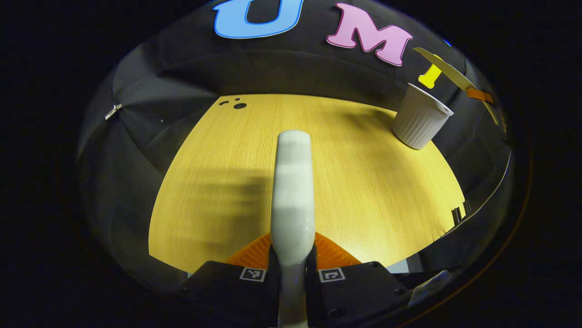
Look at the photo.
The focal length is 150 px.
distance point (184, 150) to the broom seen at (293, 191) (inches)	15.7
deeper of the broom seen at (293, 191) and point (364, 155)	point (364, 155)
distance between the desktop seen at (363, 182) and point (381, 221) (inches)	4.6
